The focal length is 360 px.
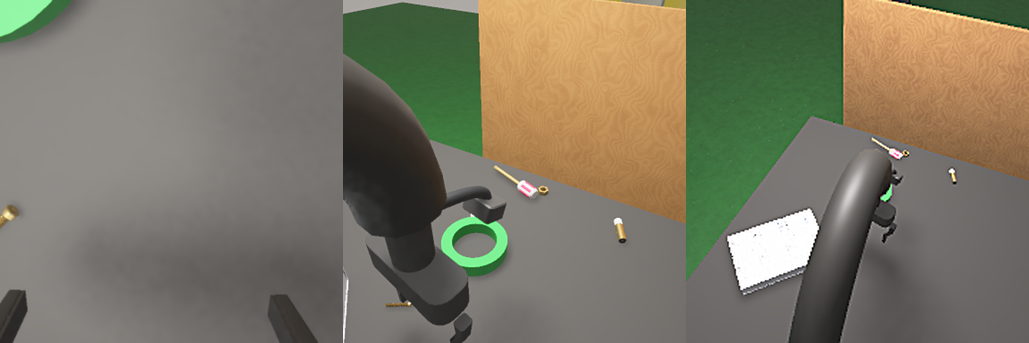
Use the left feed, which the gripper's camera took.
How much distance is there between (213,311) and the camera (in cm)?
21.0

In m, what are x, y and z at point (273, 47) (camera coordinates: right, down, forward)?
(0.045, -0.055, 0.165)

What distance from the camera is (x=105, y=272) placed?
199 mm

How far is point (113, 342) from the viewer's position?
0.704 ft

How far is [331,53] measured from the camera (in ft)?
0.547

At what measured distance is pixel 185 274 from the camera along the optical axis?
20.1cm

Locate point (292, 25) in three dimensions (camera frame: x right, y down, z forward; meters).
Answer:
(0.052, -0.063, 0.162)

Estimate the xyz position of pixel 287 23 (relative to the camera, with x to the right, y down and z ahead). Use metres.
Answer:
(0.050, -0.064, 0.162)

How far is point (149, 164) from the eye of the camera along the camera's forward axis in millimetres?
180

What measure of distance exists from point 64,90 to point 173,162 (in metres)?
0.063

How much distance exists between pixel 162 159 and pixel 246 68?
0.057 m

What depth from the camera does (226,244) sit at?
196 mm

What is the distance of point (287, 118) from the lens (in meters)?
0.175

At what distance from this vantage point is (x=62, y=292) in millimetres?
202
